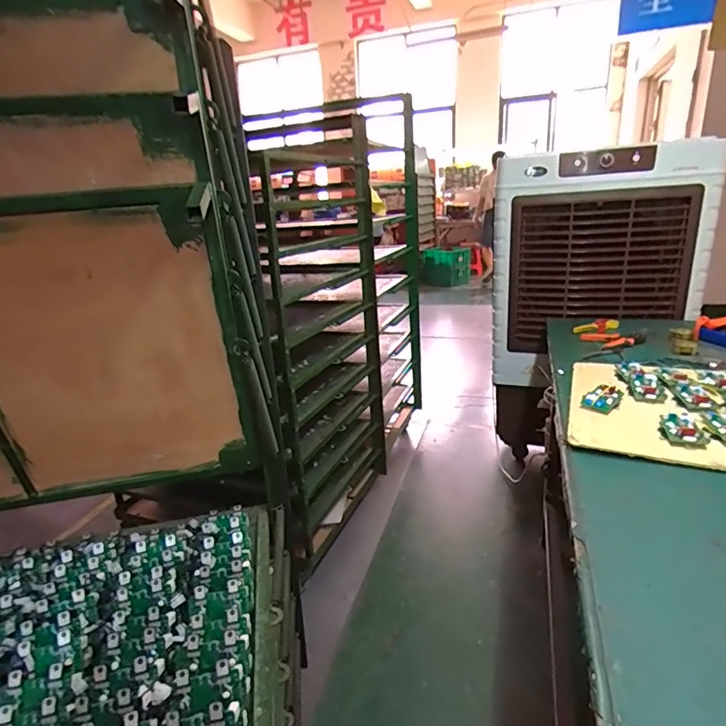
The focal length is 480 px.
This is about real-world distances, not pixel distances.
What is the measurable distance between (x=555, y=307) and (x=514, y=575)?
0.995 metres

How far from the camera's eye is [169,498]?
176.1 centimetres

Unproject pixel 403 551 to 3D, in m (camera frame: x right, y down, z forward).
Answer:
(0.146, 0.686, 1.734)

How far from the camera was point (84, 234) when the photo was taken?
68.4 cm

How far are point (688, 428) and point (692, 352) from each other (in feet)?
1.775

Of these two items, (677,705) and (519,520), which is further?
(519,520)

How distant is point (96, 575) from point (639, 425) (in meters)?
1.031

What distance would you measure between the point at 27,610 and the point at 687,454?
1.120 meters

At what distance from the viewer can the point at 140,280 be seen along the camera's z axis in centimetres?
73.8

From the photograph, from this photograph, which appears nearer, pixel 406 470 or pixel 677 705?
pixel 677 705

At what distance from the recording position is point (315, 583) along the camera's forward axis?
5.106 ft

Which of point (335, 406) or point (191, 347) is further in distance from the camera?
point (335, 406)

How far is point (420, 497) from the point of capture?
201.9 centimetres

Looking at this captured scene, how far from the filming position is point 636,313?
1.765 m

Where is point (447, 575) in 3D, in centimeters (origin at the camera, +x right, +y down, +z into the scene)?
(28.6, 72.1, 161.4)

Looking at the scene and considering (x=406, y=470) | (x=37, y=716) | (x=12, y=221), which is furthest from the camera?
(x=406, y=470)

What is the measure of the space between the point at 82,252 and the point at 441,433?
2052mm

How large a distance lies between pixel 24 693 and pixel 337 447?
47.52 inches

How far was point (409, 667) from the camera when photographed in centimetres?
128.9

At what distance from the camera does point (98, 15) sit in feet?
1.991

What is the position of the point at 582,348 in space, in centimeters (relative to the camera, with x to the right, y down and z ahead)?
(66.2, -4.2, 143.6)

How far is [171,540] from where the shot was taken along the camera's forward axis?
83.1 cm

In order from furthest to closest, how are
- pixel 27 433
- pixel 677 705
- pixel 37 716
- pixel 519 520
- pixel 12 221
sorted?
pixel 519 520 → pixel 27 433 → pixel 12 221 → pixel 37 716 → pixel 677 705
